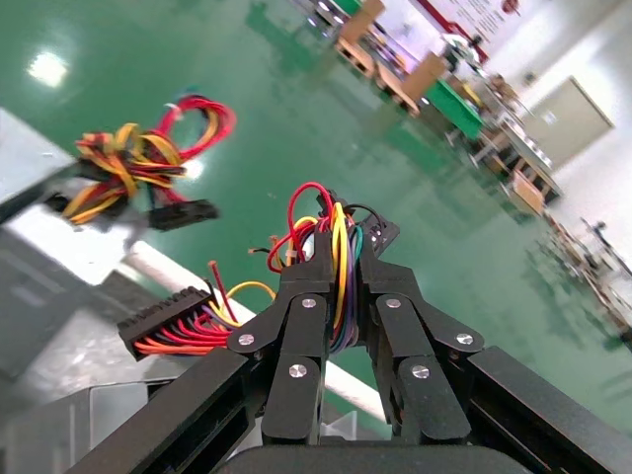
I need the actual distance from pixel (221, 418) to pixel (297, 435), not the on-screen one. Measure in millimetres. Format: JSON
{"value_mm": 24}

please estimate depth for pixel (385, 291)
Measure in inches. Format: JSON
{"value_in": 4.7}

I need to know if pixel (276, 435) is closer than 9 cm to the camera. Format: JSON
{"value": true}

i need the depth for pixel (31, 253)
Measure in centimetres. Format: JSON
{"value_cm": 29.1}

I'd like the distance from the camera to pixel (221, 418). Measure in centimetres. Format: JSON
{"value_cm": 8.8}

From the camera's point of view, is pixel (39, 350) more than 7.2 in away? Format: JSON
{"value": true}

